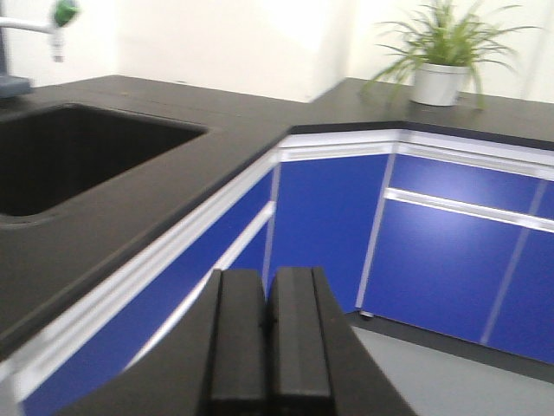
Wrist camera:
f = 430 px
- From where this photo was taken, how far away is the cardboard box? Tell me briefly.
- There isn't a cardboard box in this view.
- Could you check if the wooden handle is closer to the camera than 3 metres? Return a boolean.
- I'd need a view that shows the wooden handle, and this one doesn't.
